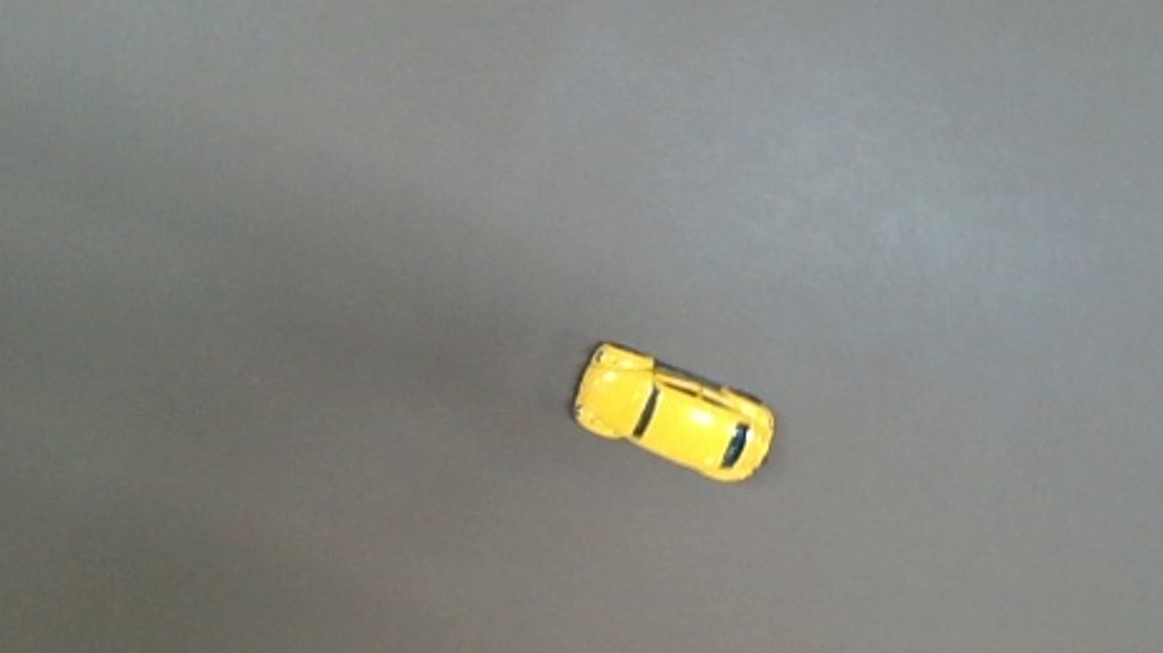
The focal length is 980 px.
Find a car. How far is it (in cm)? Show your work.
Location: (674, 410)
Edges: (581, 379), (769, 451)
Apparent span = √((769 - 581)² + (451 - 379)²) = 201 px
Actual span ≈ 10.4 cm
Depth = focal length × actual span / apparent span = 980 × 10.4 / 201 = 50.7 cm
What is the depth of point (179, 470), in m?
0.539
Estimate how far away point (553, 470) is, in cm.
53.9
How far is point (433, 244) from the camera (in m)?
0.522
